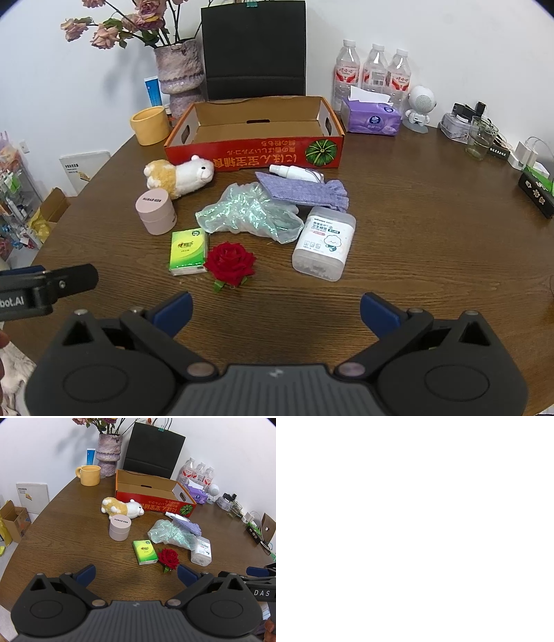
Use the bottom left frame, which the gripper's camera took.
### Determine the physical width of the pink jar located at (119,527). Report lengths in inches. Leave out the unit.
2.2

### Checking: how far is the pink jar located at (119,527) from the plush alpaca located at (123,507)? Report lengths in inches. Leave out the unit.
3.3

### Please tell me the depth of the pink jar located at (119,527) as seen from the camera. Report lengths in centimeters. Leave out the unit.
31.6

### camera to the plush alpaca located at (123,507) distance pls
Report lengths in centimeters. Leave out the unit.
37.1

